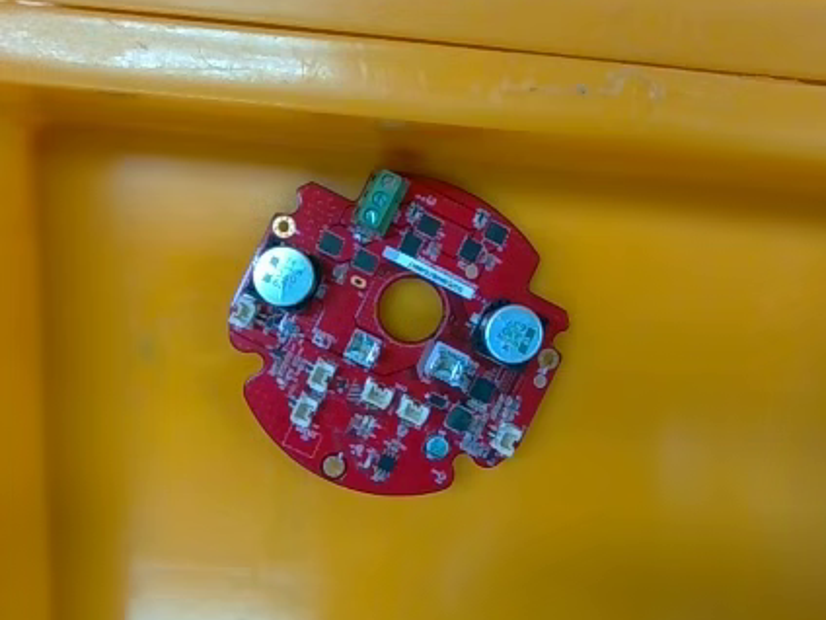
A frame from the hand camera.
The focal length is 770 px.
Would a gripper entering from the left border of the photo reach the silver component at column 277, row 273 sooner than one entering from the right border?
yes

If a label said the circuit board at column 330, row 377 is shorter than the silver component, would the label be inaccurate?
yes

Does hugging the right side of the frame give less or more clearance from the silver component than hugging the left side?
more

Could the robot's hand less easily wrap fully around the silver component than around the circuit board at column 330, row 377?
no

